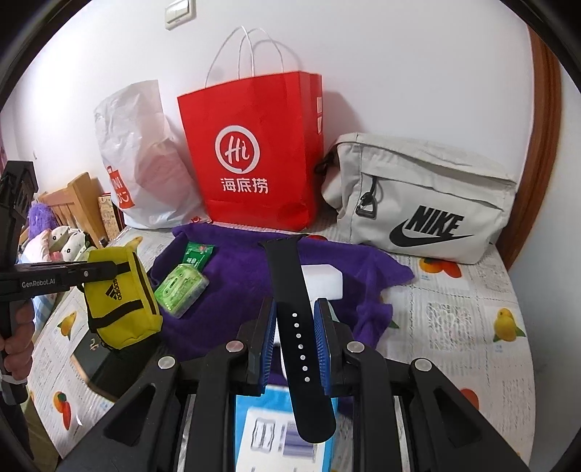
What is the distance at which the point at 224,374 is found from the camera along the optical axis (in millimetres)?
60

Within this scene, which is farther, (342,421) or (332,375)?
(342,421)

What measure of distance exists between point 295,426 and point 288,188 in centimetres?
32.2

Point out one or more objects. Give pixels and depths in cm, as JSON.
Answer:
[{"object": "translucent green plastic case", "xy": [182, 289], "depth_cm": 27.5}, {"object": "white crinkled plastic shopping bag", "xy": [145, 160], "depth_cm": 32.8}, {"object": "bed", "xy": [472, 312], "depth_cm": 24.7}, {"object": "red paper carrier bag", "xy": [254, 153], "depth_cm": 32.8}, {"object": "pale grey canvas pouch", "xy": [418, 195], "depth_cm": 28.2}]

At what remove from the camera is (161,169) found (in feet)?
1.200

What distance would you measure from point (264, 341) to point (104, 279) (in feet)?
0.613

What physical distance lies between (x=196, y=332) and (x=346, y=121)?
0.431 metres

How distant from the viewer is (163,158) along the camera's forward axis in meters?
0.364

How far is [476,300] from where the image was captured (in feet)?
0.854

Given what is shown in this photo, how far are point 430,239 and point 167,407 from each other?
36.2 cm

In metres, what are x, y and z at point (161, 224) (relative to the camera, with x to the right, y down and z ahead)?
(-0.287, -0.047, 0.419)

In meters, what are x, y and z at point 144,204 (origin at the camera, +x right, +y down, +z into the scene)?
(-0.308, -0.085, 0.375)

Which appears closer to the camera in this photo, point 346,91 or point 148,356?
point 148,356

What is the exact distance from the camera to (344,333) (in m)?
0.086

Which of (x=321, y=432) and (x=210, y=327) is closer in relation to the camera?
(x=321, y=432)

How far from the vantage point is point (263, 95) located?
26.5 centimetres

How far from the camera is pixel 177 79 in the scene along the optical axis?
36.3 centimetres

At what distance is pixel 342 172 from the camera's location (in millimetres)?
330
